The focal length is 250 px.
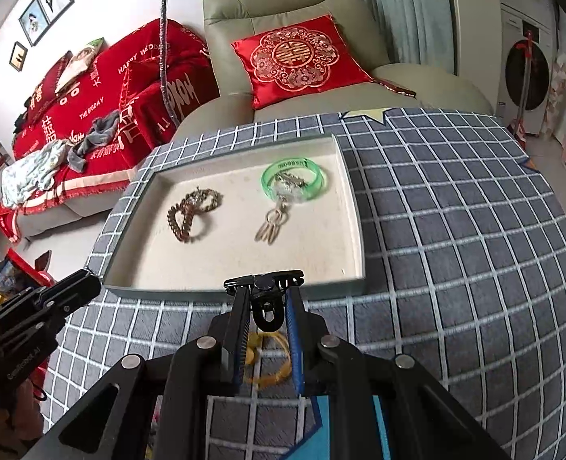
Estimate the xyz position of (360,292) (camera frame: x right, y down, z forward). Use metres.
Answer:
(0.066, 0.052, 0.199)

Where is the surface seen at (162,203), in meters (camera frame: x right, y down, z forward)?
(-0.186, -0.041, 0.352)

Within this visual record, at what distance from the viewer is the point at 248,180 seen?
1.091 ft

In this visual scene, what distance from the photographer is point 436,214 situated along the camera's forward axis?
0.772 feet

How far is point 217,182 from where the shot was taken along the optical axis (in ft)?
1.14

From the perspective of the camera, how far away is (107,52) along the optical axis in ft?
3.22

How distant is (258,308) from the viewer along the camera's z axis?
0.12m

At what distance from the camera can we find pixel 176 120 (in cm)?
73.1

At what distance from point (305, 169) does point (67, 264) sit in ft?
5.87

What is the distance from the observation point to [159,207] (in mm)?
348

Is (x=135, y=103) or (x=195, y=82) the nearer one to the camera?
(x=135, y=103)

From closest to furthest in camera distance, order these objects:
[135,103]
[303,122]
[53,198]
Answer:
[303,122]
[135,103]
[53,198]

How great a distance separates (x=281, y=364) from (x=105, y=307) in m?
0.25

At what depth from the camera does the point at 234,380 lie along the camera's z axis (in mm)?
59

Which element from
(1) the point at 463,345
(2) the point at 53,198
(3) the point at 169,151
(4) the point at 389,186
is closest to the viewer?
(1) the point at 463,345

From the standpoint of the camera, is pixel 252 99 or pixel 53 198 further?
pixel 53 198

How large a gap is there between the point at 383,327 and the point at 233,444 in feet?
0.52

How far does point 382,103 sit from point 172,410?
0.71 metres

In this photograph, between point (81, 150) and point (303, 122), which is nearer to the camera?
point (303, 122)

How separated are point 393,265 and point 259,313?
0.15m

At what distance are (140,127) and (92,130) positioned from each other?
25.05 inches

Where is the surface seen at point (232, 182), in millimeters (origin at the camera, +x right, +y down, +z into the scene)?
(-70, -65, 336)

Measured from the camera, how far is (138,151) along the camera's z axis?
81.2 cm
